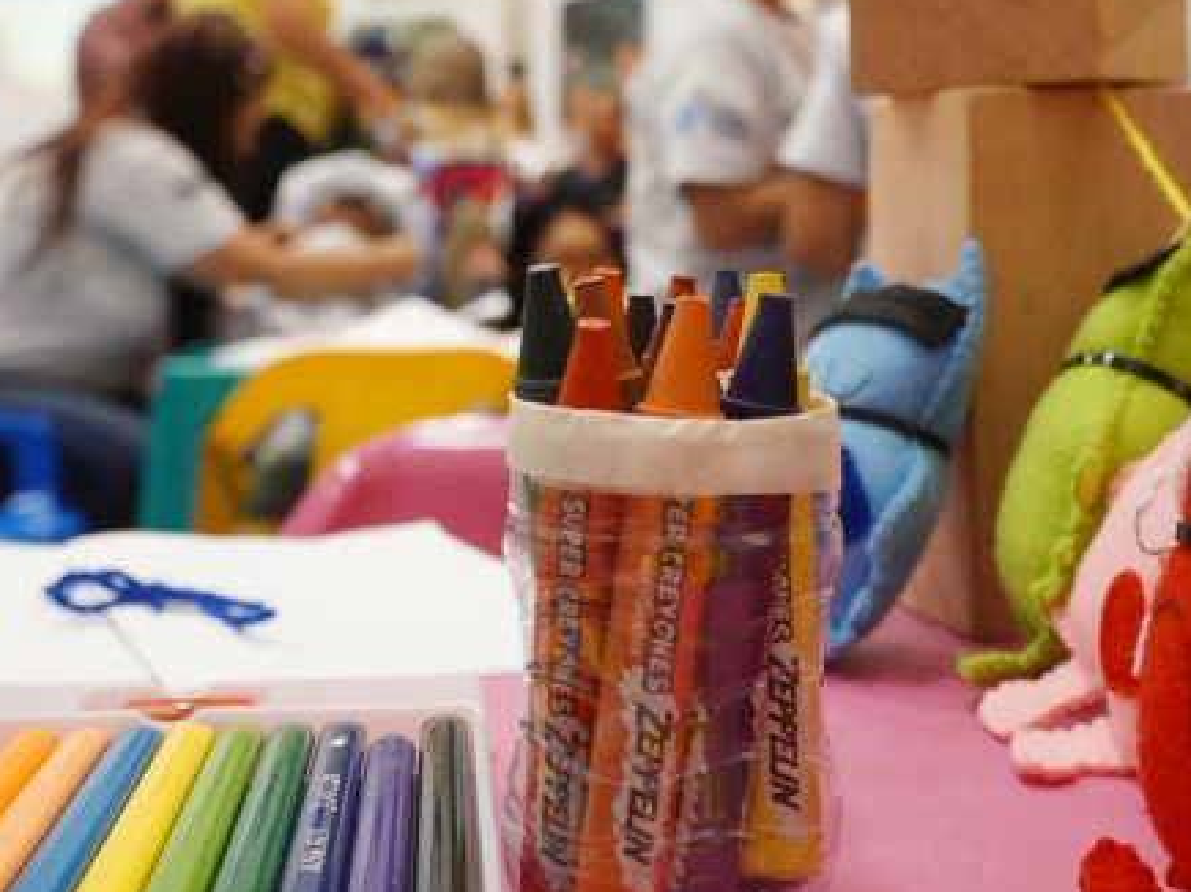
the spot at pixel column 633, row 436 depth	399 mm
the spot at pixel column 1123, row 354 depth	513 mm
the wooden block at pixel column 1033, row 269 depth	572 mm
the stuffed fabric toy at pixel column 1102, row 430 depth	502 mm
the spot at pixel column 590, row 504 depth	402 mm
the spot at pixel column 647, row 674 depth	401 mm
